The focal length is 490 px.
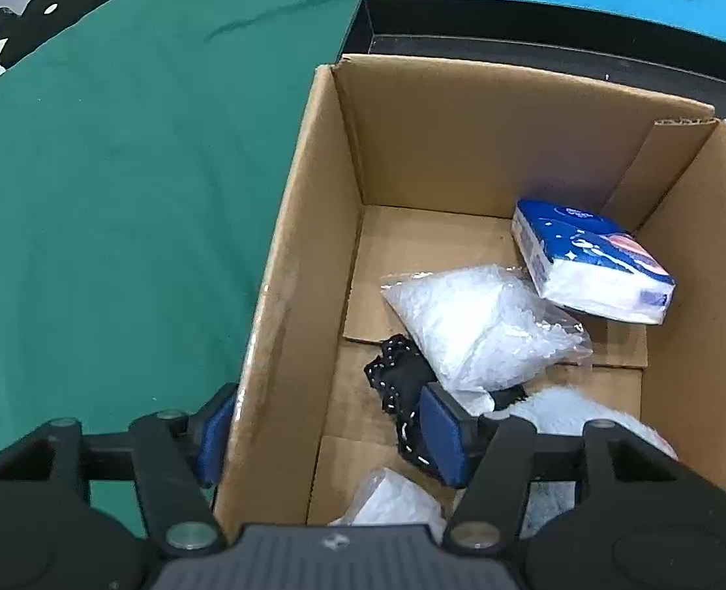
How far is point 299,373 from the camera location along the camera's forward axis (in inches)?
6.13

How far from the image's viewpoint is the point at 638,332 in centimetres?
19.1

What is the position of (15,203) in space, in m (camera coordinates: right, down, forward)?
(-0.266, -0.069, 0.299)

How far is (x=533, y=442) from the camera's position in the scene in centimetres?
9.0

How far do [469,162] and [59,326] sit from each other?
0.249 metres

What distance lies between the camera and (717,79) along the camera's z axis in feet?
0.783

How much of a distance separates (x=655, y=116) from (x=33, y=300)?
35.0 centimetres

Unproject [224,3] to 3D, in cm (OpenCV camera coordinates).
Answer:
(-11.2, -24.1, 33.8)

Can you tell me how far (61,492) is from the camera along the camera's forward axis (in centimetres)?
6.0

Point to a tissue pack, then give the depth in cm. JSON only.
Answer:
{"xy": [588, 261], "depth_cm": 14.8}

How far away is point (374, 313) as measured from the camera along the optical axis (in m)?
0.213

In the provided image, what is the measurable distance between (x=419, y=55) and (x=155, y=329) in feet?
0.752

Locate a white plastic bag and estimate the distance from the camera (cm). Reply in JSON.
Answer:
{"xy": [477, 326], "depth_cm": 16.7}

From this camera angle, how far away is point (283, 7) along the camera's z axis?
1.057 feet

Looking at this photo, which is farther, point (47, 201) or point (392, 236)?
point (47, 201)

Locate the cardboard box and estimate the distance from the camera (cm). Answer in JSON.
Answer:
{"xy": [692, 261], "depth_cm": 15.5}

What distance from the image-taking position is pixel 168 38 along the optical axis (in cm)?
33.3

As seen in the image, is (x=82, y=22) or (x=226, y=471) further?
(x=82, y=22)

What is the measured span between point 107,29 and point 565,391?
0.459 m

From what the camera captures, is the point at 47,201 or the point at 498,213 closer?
the point at 498,213

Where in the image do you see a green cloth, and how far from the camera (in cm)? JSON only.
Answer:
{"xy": [46, 195], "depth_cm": 29.6}
